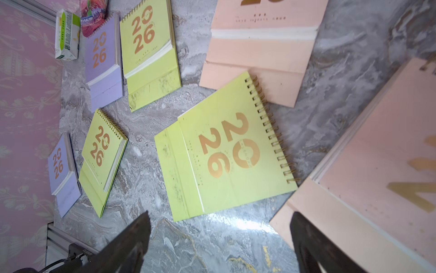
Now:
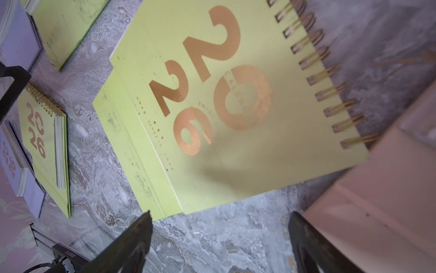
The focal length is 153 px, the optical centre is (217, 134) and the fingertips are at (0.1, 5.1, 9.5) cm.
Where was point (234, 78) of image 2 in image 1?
[243, 143]
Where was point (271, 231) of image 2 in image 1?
[255, 229]
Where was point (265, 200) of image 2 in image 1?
[253, 209]
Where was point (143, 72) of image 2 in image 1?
[197, 129]
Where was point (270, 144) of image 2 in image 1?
[257, 177]
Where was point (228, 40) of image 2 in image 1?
[243, 127]
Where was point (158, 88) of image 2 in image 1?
[203, 139]
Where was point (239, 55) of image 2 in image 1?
[247, 134]
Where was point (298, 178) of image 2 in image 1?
[267, 195]
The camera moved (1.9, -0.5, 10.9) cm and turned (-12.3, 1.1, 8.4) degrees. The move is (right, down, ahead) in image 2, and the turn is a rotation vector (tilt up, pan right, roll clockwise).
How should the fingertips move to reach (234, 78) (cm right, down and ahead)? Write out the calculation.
Match in image 1: (243, 143)
Lens distortion: small, but non-square pixels can throw off triangulation
Estimated depth ≈ 9.8 cm
Right of the camera ≈ 1.0 cm
Down from the camera ≈ -3.3 cm
Offset = (right, down, depth) - fingertips = (1.0, -3.3, 9.8) - (0.1, 5.1, 9.5) = (0.9, -8.4, 0.3) cm
Would the fingertips close on that exact spot? no
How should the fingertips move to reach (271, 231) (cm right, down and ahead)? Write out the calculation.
Match in image 1: (255, 229)
Lens distortion: small, but non-square pixels can throw off triangulation
Estimated depth ≈ 11.8 cm
Right of the camera ≈ 4.2 cm
Down from the camera ≈ 7.0 cm
Offset = (right, down, depth) - fingertips = (4.2, 7.0, 11.8) - (0.1, 5.1, 9.5) = (4.1, 1.9, 2.3) cm
Would the fingertips close on that exact spot? no
